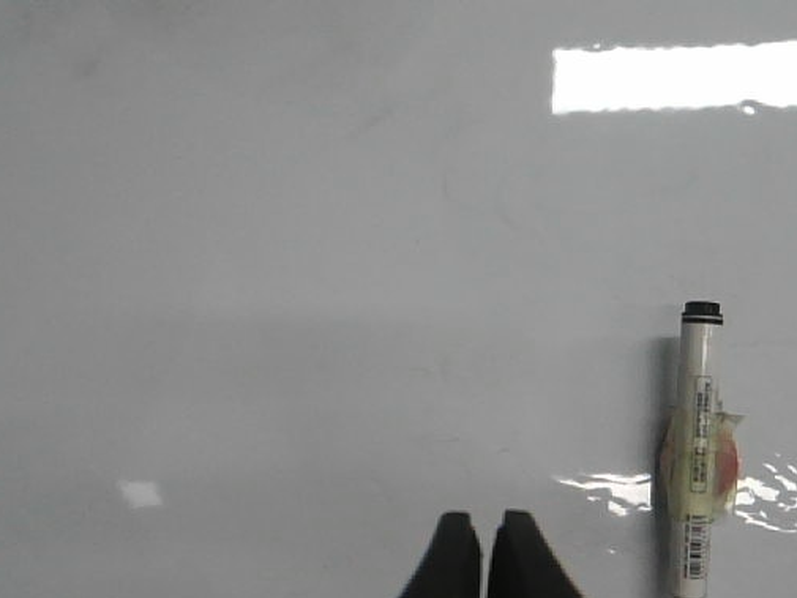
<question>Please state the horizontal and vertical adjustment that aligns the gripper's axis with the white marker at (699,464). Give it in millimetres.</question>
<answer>right by 83 mm, down by 71 mm</answer>
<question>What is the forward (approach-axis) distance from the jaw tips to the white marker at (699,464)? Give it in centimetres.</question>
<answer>15.9 cm</answer>
